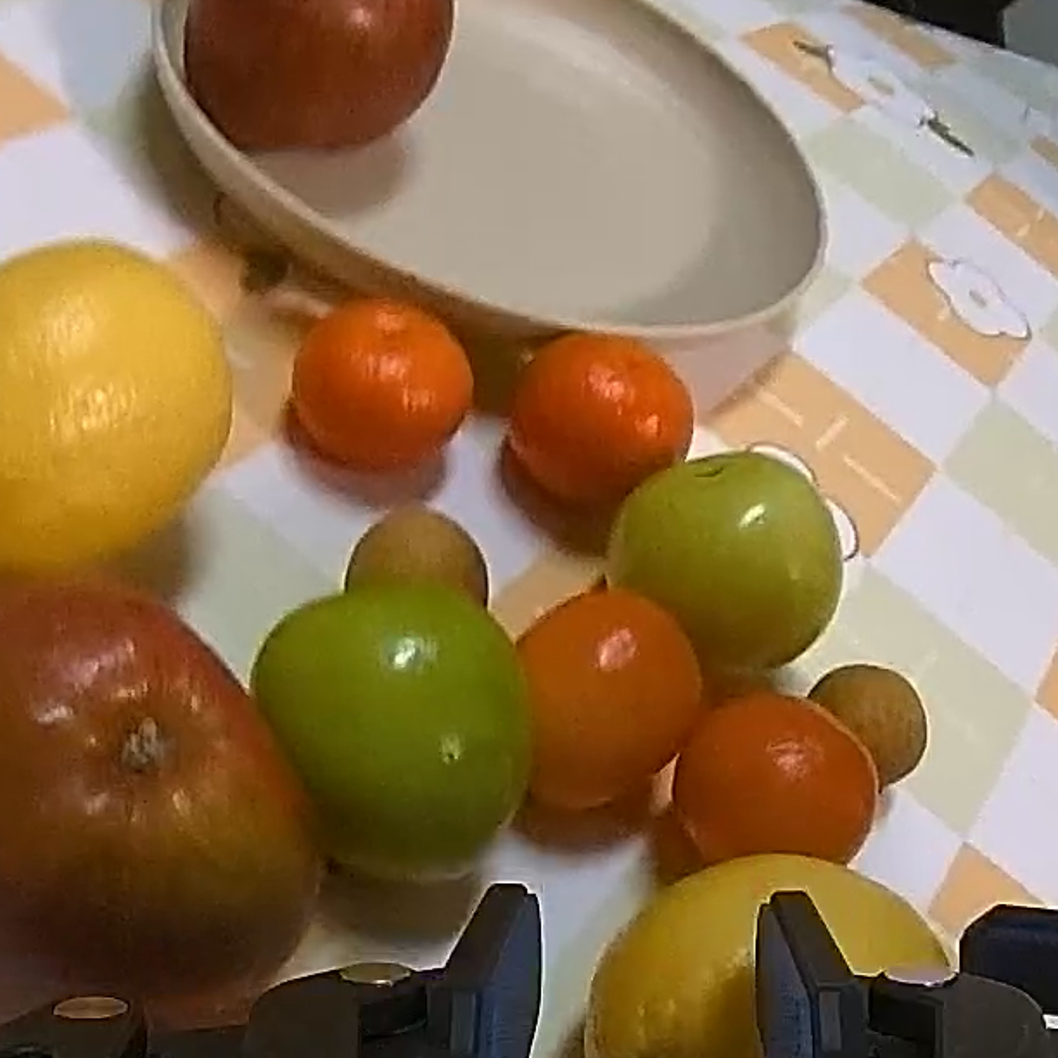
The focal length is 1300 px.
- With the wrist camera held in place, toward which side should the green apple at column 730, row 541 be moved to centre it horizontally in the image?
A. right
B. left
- B
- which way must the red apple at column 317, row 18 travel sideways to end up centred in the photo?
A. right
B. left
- A
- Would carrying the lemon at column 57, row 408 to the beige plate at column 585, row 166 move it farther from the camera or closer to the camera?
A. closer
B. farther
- B
